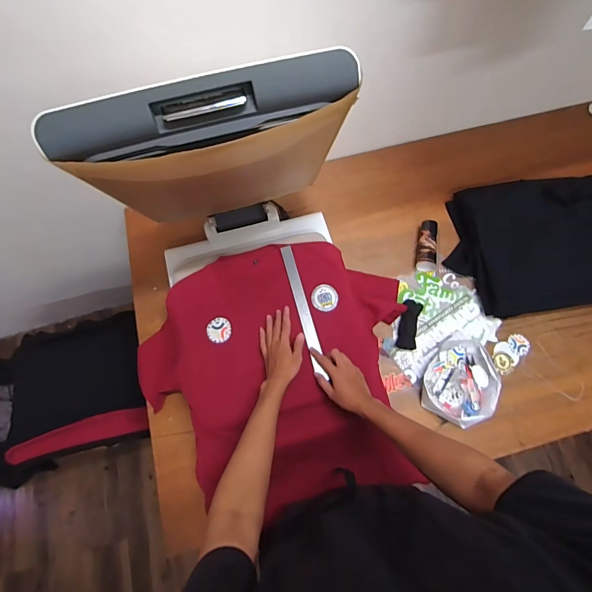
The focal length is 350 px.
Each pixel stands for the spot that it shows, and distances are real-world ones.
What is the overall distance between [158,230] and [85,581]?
56.50 inches

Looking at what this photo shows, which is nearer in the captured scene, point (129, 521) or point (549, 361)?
point (549, 361)

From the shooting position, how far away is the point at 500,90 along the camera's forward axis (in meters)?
1.093

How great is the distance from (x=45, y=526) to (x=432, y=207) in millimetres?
1902

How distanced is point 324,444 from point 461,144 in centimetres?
100.7

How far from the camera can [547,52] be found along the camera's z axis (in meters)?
1.013

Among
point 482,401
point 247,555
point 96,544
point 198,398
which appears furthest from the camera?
point 96,544

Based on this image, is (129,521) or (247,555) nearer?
(247,555)

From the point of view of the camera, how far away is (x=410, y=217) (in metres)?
1.007

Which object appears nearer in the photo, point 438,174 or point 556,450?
point 438,174

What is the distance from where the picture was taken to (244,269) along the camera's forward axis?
32.69 inches

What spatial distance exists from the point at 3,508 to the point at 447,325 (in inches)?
73.45

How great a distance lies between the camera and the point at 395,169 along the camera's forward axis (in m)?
1.068

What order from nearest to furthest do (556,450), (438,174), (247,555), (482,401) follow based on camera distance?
(247,555)
(482,401)
(438,174)
(556,450)

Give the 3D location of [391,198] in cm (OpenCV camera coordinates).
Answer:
(28.5, -29.2, 103.9)

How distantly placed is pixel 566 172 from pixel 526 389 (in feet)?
2.373

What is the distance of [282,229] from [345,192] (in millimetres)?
297

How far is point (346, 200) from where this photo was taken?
104.8cm

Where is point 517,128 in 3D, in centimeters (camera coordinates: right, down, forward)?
(73.1, -55.4, 114.4)

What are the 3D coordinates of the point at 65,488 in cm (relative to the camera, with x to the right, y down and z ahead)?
(-95.9, 80.4, 144.6)

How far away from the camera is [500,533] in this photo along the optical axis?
0.306 metres

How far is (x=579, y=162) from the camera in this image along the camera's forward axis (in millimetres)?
1107

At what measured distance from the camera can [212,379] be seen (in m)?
0.754
